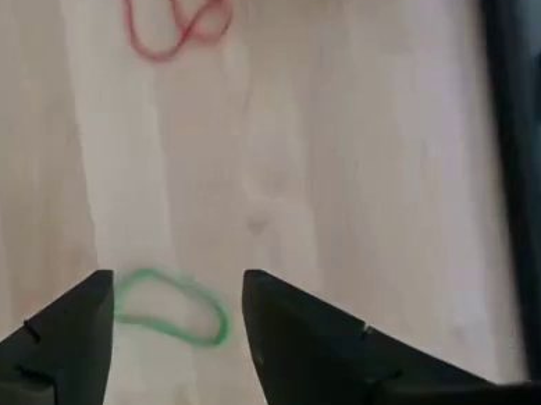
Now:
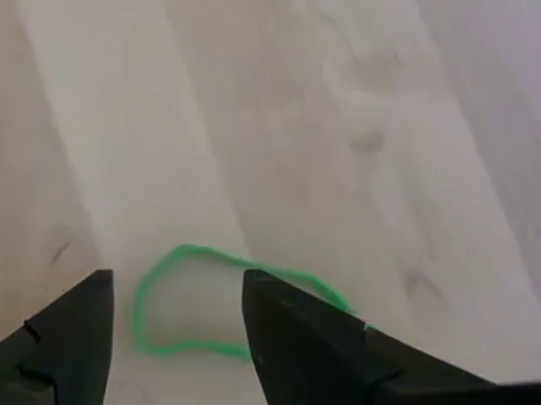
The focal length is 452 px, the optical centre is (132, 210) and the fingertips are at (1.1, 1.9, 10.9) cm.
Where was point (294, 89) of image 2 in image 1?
[223, 184]
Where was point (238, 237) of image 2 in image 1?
[176, 268]
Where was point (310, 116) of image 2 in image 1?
[229, 201]
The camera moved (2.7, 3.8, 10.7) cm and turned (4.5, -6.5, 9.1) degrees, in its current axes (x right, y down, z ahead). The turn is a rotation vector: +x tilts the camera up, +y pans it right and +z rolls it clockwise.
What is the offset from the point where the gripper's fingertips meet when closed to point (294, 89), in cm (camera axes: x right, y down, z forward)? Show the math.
Match in image 1: (223, 184)
Lens distortion: small
Corrected for the turn = (223, 184) rotated by (-4.5, 6.5, -9.1) degrees = (275, 201)
Shift in y = 201 − 89 = 112 px
Pixels from centre = 201 − 210 = -9 px
Depth = (focal length × move down − pixels from centre × move ahead) / shift = (452 × 3.8 − (-9) × 10.7) / 112 = (1717.6 − (-96.3)) / 112 = 1813.9 / 112 = 16.2 cm
Right of the camera = (x − centre x) × depth / focal length = (294 − 132) × 16.2 / 452 = 5.8 cm
Down from the camera = (y − centre y) × depth / focal length = (89 − 210) × 16.2 / 452 = -4.3 cm
From the fingertips = (right, down, depth) − fingertips = (5.8, -4.3, 16.2) − (1.1, 1.9, 10.9) = (4.7, -6.2, 5.3) cm
Would the fingertips close on that exact spot? no
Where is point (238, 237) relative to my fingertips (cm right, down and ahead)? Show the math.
Match in image 1: (176, 268)
Lens distortion: small
Corrected for the turn = (176, 268) rotated by (-4.5, 6.5, -9.1) degrees = (241, 294)
Shift in y = 294 − 237 = 57 px
Pixels from centre = 294 − 210 = 84 px
Depth = (focal length × move down − pixels from centre × move ahead) / shift = (452 × 3.8 − 84 × 10.7) / 57 = (1717.6 − 898.8) / 57 = 818.8 / 57 = 14.4 cm
Right of the camera = (x − centre x) × depth / focal length = (238 − 132) × 14.4 / 452 = 3.4 cm
Down from the camera = (y − centre y) × depth / focal length = (237 − 210) × 14.4 / 452 = 0.9 cm
From the fingertips = (right, down, depth) − fingertips = (3.4, 0.9, 14.4) − (1.1, 1.9, 10.9) = (2.3, -1.0, 3.5) cm
Would the fingertips close on that exact spot? no
